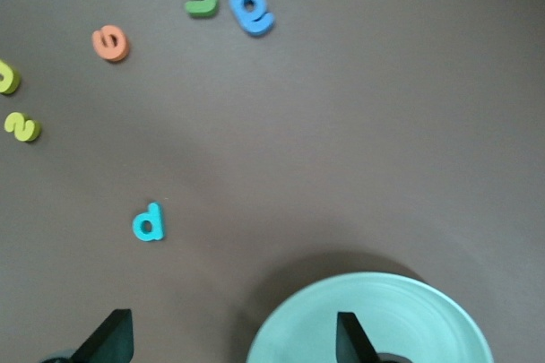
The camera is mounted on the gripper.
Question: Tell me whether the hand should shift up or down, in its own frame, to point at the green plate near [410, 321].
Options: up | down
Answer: down

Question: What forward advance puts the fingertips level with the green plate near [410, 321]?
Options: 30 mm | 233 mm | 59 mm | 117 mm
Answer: 117 mm

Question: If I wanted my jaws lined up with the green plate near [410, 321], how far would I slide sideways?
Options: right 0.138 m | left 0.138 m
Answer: right 0.138 m

